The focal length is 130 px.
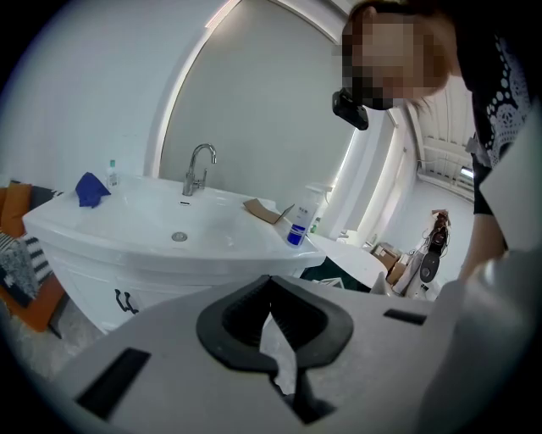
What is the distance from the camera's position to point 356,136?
1107mm

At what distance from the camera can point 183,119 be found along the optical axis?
22.43 inches

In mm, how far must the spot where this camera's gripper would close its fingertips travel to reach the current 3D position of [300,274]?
439

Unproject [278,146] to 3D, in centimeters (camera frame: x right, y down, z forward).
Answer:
(6.9, -51.6, 88.0)

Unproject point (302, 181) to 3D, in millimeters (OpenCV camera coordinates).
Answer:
(304, -303, 1107)

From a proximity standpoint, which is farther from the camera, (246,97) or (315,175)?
(315,175)

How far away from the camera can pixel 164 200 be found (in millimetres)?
471

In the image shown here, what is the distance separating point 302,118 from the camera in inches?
33.38

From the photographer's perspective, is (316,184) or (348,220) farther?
(348,220)

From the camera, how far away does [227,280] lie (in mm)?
357

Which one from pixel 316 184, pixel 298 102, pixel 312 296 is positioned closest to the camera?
pixel 312 296

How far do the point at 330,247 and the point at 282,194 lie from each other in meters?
0.60

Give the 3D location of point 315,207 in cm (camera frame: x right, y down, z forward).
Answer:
(15.9, -2.8, 42.1)

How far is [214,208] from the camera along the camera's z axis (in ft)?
1.93

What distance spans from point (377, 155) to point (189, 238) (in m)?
2.26

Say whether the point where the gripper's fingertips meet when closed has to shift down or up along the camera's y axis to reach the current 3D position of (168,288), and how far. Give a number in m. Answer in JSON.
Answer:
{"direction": "down", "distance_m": 0.160}

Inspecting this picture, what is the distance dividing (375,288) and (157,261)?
0.74m

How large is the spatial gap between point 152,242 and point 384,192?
8.455 ft

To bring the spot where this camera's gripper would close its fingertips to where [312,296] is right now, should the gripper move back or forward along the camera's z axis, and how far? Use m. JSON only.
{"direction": "back", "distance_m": 0.047}

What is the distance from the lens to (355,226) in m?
1.83

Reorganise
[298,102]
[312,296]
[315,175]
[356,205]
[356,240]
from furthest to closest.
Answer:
[356,240] → [356,205] → [315,175] → [298,102] → [312,296]

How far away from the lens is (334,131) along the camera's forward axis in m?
1.01

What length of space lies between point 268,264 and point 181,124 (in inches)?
35.12

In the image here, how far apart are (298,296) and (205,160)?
0.88 meters

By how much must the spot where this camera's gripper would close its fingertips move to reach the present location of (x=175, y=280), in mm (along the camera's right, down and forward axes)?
(-264, 125, 172)

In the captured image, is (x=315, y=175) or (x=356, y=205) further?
(x=356, y=205)

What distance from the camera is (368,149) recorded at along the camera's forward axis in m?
1.05
